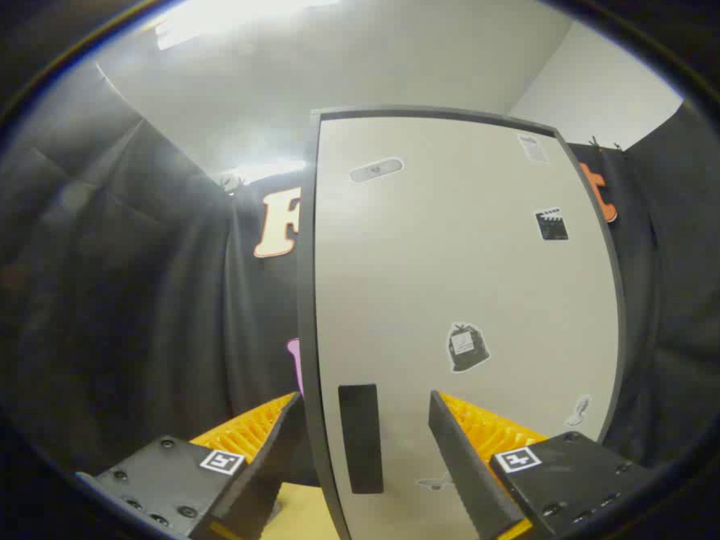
Question: does pixel (439,213) sit closer to the lens than pixel (533,119) does
True or false?
Answer: true

Question: does pixel (394,121) sit closer to the lens than pixel (345,336) does
True or false?
Answer: false

Question: How much distance separates the camera from pixel (558,419)? (in centimetres)
Answer: approximately 16.8 cm

Question: Check whether the distance from the camera to pixel (483,216) exceeds 10 cm. True or false?
Answer: true

Question: From the viewpoint of this shot, is pixel (542,377) under 12 cm away? True or false?
Answer: false

Question: Not the pixel distance, the real one: how far is pixel (483,216) from pixel (533,119)? (in centimetres)
Answer: approximately 202.7 cm

Question: How far would I have to move to get from pixel (558,419) to pixel (394,121) in a straight line? (in centimetres)
Answer: approximately 43.7 cm

Question: How far is it from pixel (345,336) over to pixel (542,377)? (in centimetres)
Answer: approximately 18.9 cm

